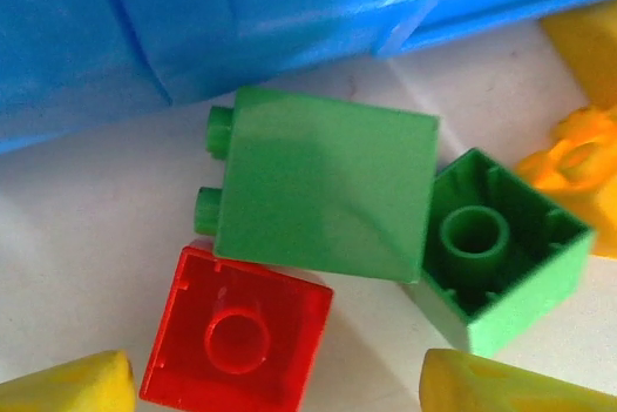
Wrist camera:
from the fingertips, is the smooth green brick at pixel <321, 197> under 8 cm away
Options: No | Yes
Yes

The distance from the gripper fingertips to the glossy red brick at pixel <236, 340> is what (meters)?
0.011 m

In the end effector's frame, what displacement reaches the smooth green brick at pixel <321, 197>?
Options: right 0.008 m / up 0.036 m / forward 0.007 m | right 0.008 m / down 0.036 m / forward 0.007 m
right 0.008 m / up 0.036 m / forward 0.007 m

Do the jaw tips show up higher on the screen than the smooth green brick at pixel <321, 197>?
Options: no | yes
no

